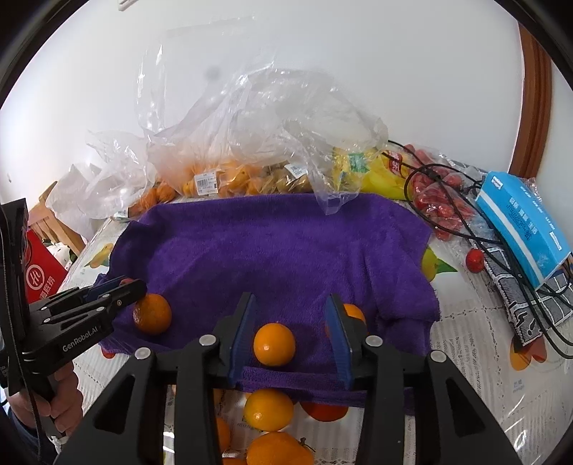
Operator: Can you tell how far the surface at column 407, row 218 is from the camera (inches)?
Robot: 9.0in
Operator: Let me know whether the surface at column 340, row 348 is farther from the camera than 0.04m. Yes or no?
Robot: yes
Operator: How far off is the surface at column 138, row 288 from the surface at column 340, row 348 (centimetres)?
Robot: 18.0cm
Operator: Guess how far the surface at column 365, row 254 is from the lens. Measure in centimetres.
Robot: 22.3cm
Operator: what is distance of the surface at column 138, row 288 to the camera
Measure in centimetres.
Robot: 16.4cm
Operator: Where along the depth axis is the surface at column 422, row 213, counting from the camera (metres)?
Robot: 0.229m
